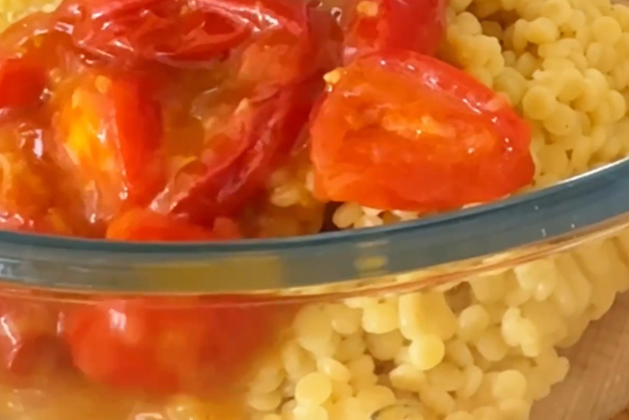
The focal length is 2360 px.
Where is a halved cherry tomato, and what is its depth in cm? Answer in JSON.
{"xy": [198, 28], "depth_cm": 41.8}
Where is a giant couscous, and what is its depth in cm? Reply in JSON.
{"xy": [282, 149], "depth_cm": 39.6}
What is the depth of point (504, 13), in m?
0.459
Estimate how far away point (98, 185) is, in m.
0.389
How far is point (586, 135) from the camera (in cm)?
42.2
